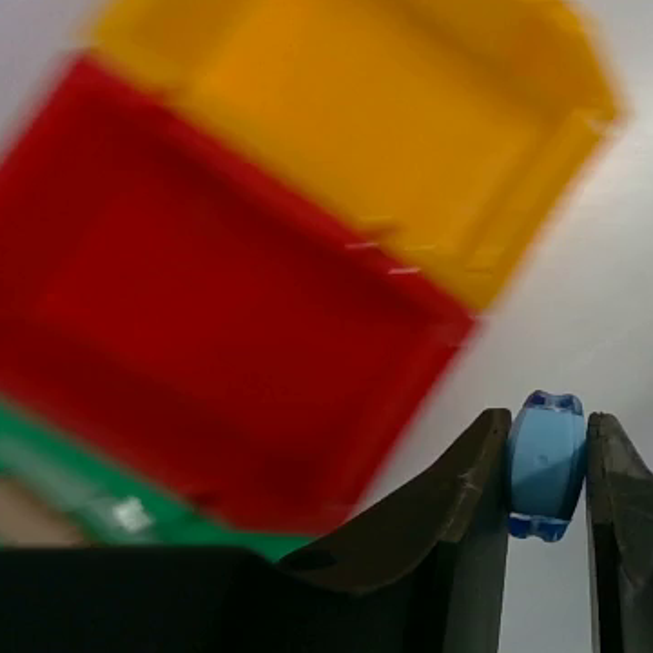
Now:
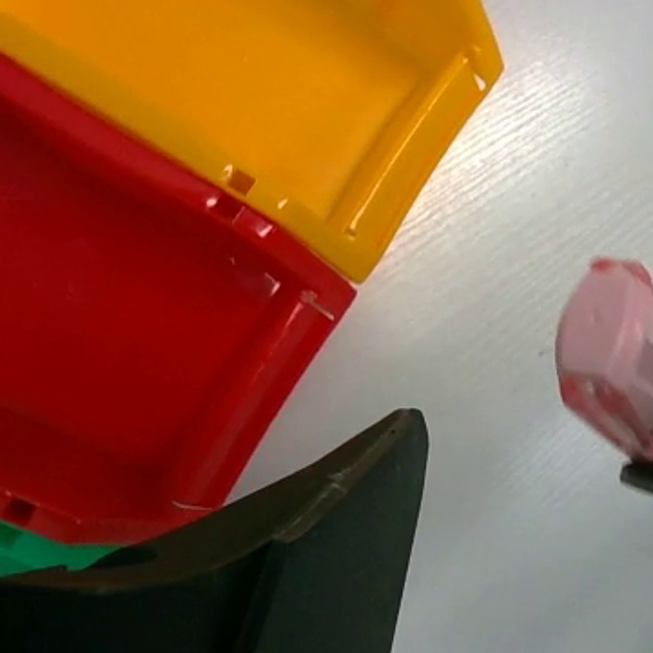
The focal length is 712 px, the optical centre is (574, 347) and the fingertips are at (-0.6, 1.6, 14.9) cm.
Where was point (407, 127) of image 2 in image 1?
[530, 172]
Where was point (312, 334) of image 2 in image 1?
[438, 359]
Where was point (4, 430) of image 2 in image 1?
[193, 430]
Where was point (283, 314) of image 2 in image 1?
[416, 342]
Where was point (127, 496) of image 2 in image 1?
[284, 492]
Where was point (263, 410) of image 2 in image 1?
[394, 423]
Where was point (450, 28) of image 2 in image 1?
[572, 84]
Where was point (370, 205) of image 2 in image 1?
[495, 245]
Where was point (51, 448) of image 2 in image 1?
[227, 447]
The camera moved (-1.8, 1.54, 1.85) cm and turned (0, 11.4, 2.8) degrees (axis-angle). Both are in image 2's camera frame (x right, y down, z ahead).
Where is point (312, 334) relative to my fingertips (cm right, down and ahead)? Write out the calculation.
Match in image 1: (438, 359)
Lens distortion: small
Corrected for the turn = (438, 359) rotated by (0, -11.4, -2.8) degrees = (284, 370)
Parallax in y = 370 − 334 = 36 px
Pixels from centre = 370 − 347 = 23 px
Depth = (focal length × move down − pixels from centre × move ahead) / parallax = (712 × 1.54 − 23 × 1.85) / 36 = (1096.48 − 42.55) / 36 = 1053.93 / 36 = 29.3 cm
Right of the camera = (x − centre x) × depth / focal length = (312 − 574) × 29.3 / 712 = -10.8 cm
Down from the camera = (y − centre y) × depth / focal length = (334 − 347) × 29.3 / 712 = -0.5 cm
Offset = (right, down, depth) − fingertips = (-10.8, -0.5, 29.3) − (-0.6, 1.6, 14.9) = (-10.2, -2.1, 14.4) cm
Between the fingers? no
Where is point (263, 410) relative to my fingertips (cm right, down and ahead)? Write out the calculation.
Match in image 1: (394, 423)
Lens distortion: small
Corrected for the turn = (394, 423) rotated by (0, -11.4, -2.8) degrees = (238, 442)
Parallax in y = 442 − 410 = 32 px
Pixels from centre = 442 − 347 = 95 px
Depth = (focal length × move down − pixels from centre × move ahead) / parallax = (712 × 1.54 − 95 × 1.85) / 32 = (1096.48 − 175.75) / 32 = 920.73 / 32 = 28.8 cm
Right of the camera = (x − centre x) × depth / focal length = (263 − 574) × 28.8 / 712 = -12.6 cm
Down from the camera = (y − centre y) × depth / focal length = (410 − 347) × 28.8 / 712 = 2.5 cm
Offset = (right, down, depth) − fingertips = (-12.6, 2.5, 28.8) − (-0.6, 1.6, 14.9) = (-12.0, 0.9, 13.9) cm
Between the fingers? no
